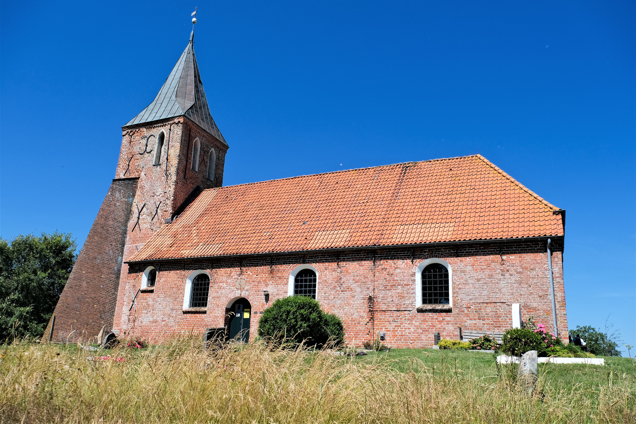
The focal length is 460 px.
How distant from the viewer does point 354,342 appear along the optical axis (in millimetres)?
15508

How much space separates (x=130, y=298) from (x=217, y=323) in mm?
4940

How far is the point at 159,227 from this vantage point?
888 inches

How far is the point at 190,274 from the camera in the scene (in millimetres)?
19219

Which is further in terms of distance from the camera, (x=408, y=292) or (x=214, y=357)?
(x=408, y=292)

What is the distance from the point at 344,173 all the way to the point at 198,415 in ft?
55.4

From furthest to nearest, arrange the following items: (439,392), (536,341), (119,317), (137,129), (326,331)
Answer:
(137,129)
(119,317)
(326,331)
(536,341)
(439,392)

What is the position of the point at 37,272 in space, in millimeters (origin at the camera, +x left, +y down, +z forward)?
(19473, 4183, 31859)

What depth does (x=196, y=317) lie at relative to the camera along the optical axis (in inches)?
733

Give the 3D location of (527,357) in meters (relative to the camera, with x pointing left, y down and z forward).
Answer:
(-2.50, 1.75, 5.49)

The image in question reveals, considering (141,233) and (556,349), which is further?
(141,233)

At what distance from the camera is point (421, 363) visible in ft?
19.8

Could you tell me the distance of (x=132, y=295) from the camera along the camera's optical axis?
20.4 m

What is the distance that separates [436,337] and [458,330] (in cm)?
70

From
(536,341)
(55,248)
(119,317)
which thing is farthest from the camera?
(55,248)

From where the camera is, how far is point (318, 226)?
1812cm

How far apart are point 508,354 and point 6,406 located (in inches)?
249

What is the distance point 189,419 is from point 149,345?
10.2 ft

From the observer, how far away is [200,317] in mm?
18562

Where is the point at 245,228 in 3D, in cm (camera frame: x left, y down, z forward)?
(311, 72, 1969)

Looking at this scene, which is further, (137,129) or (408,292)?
(137,129)

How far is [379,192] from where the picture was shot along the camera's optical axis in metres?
18.8

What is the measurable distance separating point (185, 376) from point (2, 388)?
6.41 ft
